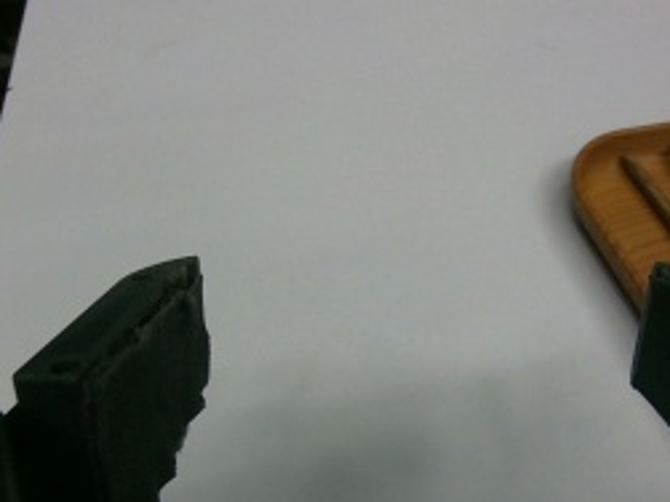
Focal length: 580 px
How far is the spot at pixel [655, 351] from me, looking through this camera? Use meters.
0.090 meters

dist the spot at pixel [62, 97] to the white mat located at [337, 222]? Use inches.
5.8 inches

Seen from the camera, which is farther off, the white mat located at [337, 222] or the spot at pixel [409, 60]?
the spot at pixel [409, 60]

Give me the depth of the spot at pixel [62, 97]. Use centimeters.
26.8 centimeters

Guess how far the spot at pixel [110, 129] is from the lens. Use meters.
0.251 meters

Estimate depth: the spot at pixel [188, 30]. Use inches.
11.9 inches

